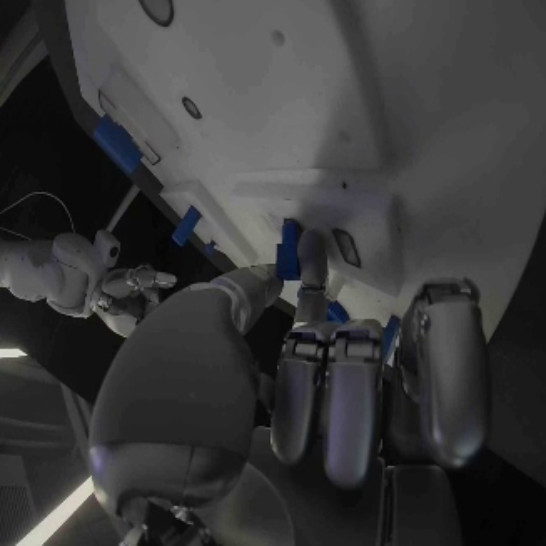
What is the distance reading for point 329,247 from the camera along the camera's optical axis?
0.126 m

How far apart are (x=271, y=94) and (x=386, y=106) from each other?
0.037 m

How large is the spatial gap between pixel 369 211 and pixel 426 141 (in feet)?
0.106

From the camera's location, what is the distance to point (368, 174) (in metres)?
0.081

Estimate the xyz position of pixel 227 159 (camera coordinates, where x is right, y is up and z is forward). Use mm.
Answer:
(-25, 52, 124)

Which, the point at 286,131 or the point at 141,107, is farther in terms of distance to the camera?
the point at 141,107

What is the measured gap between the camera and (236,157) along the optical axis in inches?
4.62

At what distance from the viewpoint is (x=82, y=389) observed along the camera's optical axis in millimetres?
1024

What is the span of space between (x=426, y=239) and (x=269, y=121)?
0.235 feet

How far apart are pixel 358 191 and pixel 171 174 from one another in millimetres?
231

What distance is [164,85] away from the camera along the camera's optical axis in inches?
3.98

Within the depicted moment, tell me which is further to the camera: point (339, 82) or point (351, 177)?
point (351, 177)

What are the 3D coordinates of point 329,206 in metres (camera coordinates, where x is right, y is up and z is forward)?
(0.025, 0.024, 0.098)

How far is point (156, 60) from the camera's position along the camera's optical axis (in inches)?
3.40

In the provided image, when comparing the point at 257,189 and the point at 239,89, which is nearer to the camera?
the point at 239,89

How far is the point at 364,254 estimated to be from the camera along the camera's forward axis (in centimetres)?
10.5

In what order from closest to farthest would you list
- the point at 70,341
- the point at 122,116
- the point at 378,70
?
the point at 378,70, the point at 122,116, the point at 70,341

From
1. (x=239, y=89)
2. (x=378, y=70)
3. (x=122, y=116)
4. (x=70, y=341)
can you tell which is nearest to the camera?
(x=378, y=70)

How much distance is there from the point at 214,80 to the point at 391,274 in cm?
10.3

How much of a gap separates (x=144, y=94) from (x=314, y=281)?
161 millimetres

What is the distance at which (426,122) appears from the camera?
51 millimetres

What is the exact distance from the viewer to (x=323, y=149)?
7.5 centimetres

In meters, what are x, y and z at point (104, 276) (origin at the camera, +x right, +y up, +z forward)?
(-0.301, 0.001, 0.343)
